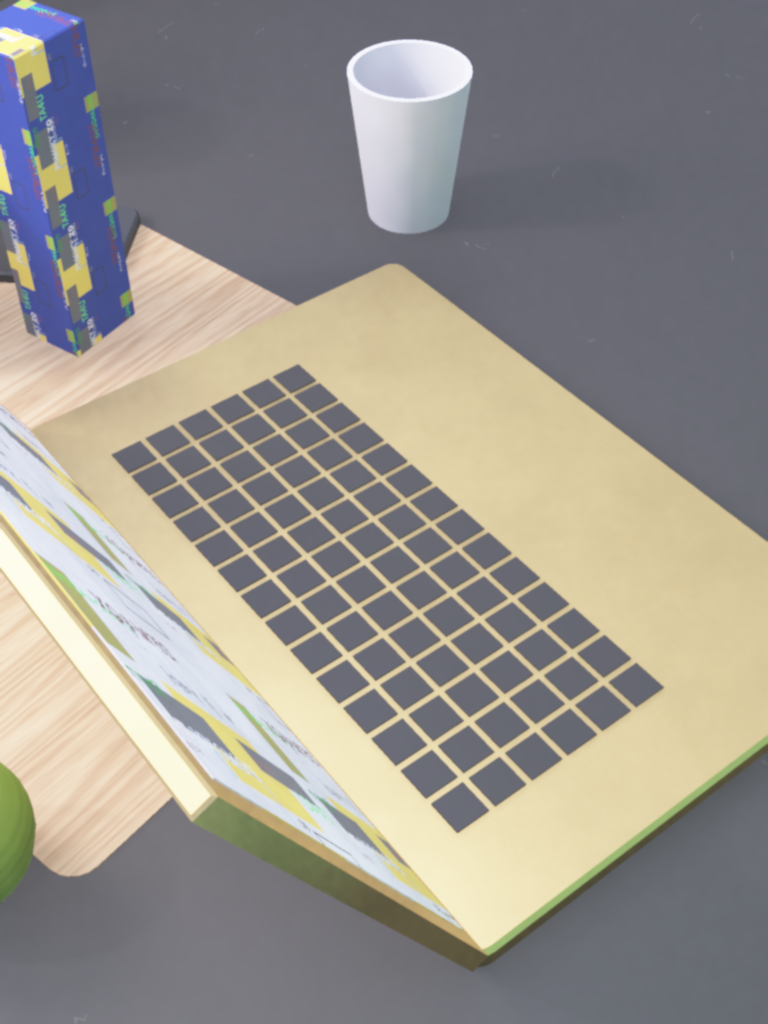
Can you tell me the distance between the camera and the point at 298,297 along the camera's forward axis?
0.764 meters

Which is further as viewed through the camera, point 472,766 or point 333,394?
point 333,394

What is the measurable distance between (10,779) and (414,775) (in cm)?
15.3

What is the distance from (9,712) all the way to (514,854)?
0.219 meters

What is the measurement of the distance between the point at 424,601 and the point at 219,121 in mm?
449

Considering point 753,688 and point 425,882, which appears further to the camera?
point 753,688

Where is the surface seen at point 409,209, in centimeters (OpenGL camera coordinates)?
(1.5, 17.8, -79.3)

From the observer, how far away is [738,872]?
1.684ft

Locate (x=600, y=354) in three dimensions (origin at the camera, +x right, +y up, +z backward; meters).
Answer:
(0.117, 0.085, -0.728)

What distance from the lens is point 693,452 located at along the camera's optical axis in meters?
0.674

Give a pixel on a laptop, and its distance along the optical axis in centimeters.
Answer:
[395,610], 58.6 centimeters

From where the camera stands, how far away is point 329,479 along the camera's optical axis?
0.644 metres

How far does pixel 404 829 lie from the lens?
0.513 metres

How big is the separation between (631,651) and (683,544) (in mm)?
69

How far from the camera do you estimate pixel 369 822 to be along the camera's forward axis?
50.3 centimetres

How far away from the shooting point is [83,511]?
556 mm

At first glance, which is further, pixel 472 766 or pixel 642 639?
pixel 642 639

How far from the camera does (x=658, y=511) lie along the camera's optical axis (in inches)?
24.73
